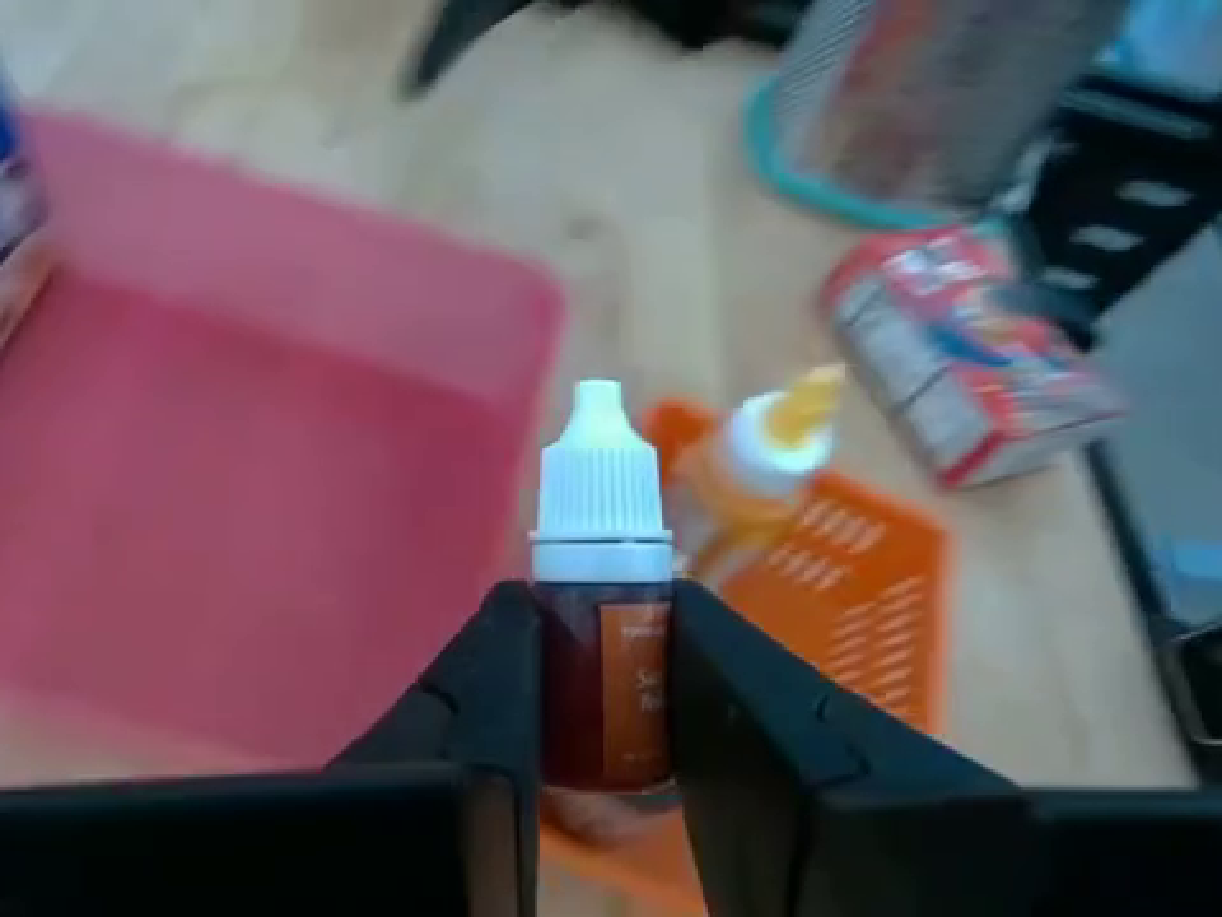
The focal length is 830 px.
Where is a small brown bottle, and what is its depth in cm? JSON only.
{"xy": [602, 538], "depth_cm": 9.5}
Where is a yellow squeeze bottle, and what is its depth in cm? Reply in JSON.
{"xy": [742, 472], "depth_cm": 23.0}
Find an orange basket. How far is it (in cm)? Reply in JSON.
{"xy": [843, 587], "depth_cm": 30.9}
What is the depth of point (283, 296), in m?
0.325
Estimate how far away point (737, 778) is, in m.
0.074
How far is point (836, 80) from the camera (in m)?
0.419
